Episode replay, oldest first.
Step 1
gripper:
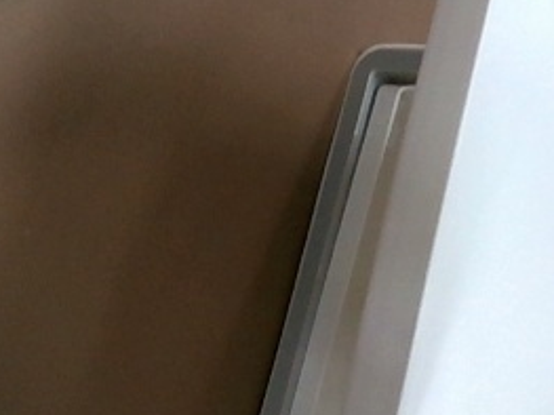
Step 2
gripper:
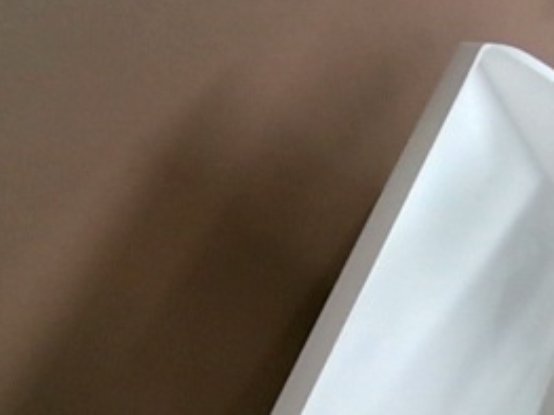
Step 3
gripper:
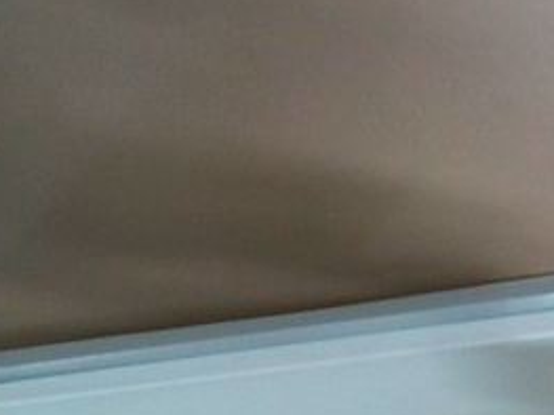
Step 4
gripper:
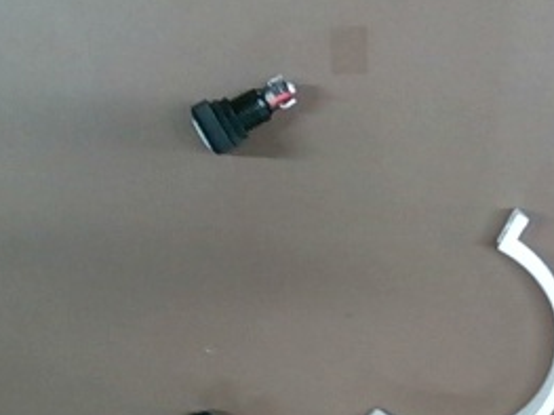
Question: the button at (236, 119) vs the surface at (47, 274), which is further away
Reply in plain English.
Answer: Looking at the button at (236, 119) and the surface at (47, 274), the one further back is the surface at (47, 274).

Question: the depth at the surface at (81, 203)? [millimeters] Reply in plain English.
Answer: The depth of the surface at (81, 203) is 574 mm.

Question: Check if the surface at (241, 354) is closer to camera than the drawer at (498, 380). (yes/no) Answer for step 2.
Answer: No.

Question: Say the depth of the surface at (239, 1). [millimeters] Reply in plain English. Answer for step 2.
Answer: The surface at (239, 1) lies at roughly 410 mm from the camera.

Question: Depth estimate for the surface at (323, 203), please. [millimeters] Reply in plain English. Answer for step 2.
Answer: The surface at (323, 203) appears at a camera distance of 488 mm.

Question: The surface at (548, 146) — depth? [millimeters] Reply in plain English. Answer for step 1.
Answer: The camera sees the surface at (548, 146) at a depth of 229 mm.

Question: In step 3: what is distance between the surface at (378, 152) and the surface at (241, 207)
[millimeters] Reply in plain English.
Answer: The segment joining the surface at (378, 152) and the surface at (241, 207) has a length of 47 mm.

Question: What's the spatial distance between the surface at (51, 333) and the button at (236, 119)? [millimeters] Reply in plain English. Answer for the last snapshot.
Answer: The straight-line distance between the surface at (51, 333) and the button at (236, 119) is 212 mm.

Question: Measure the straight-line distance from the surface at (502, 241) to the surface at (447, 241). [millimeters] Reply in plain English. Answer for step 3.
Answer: Taking depth into account, the surface at (502, 241) and the surface at (447, 241) are 17 mm apart.

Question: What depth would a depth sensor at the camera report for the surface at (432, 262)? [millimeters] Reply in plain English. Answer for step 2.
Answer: The depth at the surface at (432, 262) is 321 mm.

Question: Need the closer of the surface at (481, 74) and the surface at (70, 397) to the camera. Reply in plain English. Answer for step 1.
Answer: In the depth comparison of the surface at (481, 74) and the surface at (70, 397), the closer one is the surface at (481, 74).

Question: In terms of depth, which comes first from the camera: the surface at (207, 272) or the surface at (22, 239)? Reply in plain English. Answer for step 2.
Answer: Looking at the surface at (207, 272) and the surface at (22, 239), the camera sits closer to the surface at (22, 239).

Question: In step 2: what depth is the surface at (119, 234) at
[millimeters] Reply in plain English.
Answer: The camera's distance to the surface at (119, 234) comes out to 390 mm.

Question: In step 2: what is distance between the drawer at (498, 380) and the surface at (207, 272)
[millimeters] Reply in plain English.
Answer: A string stretched from the drawer at (498, 380) to the surface at (207, 272) would measure 159 mm.

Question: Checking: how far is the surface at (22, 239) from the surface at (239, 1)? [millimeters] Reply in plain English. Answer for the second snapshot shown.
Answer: The vector from the surface at (22, 239) to the surface at (239, 1) has a length of 153 mm.

